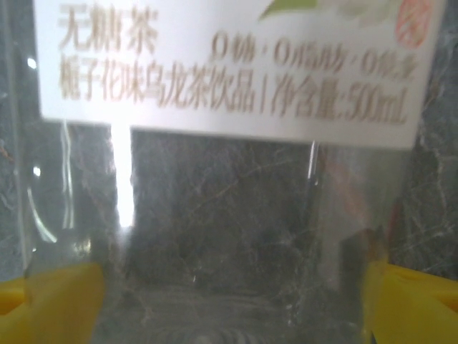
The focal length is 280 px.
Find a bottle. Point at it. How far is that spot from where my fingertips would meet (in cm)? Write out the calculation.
Where the fingertips would meet: pixel (233, 275), depth ≈ 9.3 cm
Bottle: pixel (212, 148), depth ≈ 9.0 cm
Forward = object depth - fingertip depth = 9.0 - 9.3 = -0.3 cm
Right of the fingertips ≈ -0.7 cm
Down from the fingertips ≈ -4.2 cm
Total distance = √(forward² + right² + down²) = √((-0.3)² + (-0.7)² + (-4.2)²) = 4.3 cm
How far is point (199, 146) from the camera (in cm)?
9.0
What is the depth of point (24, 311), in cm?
6.3
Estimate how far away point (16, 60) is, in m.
0.09
